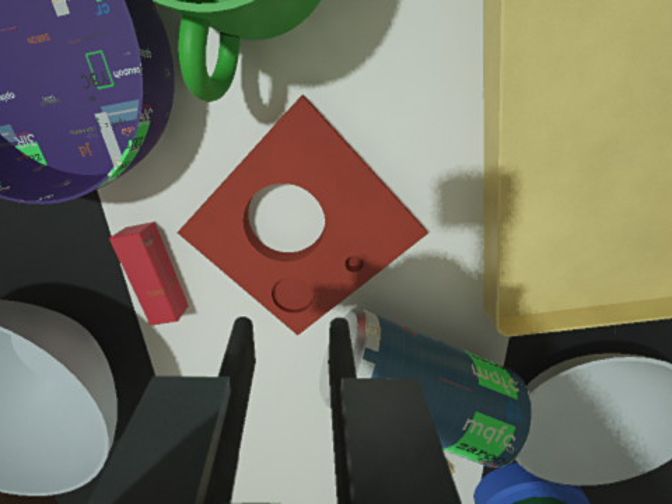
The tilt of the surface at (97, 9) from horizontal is 0°.
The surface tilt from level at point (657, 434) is 53°.
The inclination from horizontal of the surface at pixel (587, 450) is 44°.
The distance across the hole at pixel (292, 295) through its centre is 28 millimeters.
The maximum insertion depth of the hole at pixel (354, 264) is 9 millimeters.
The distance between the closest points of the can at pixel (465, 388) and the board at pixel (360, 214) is 10 millimeters.
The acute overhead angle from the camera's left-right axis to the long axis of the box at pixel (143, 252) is 80°.
